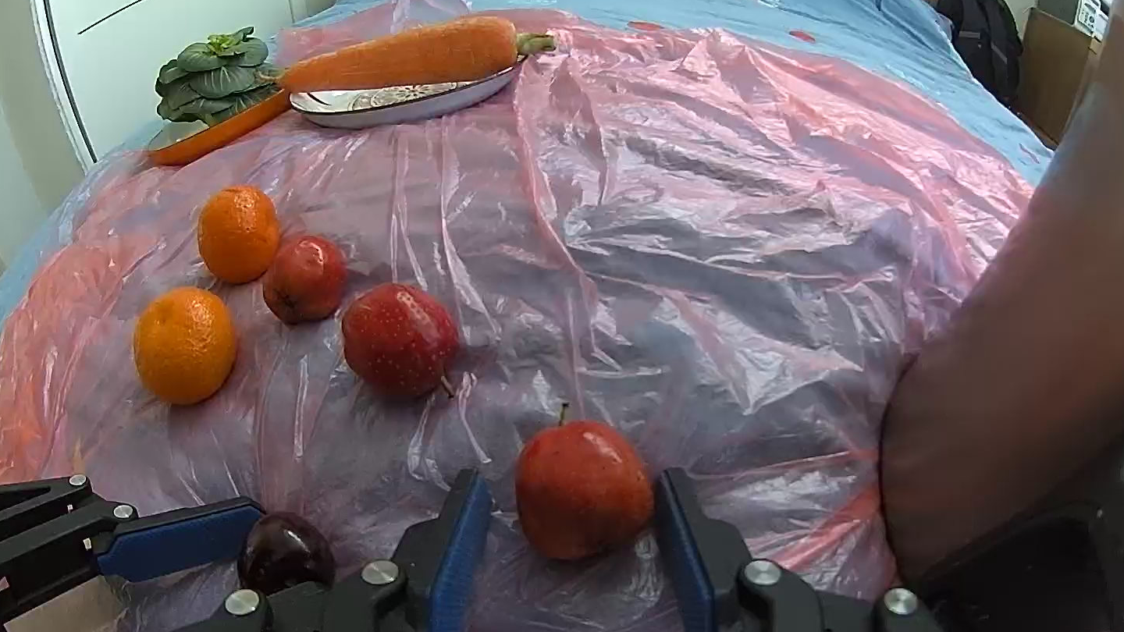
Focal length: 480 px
Q: Is the width of the speckled red apple-like fruit at pixel (582,486) over 16 millimeters?
A: Yes.
Q: Compared with the speckled red apple-like fruit at pixel (582,486), is the red apple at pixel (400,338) further right or left in the photo?
A: Left.
Q: Down or up in the picture: which way must the speckled red apple-like fruit at pixel (582,486) go to end up at the red apple?
A: Up.
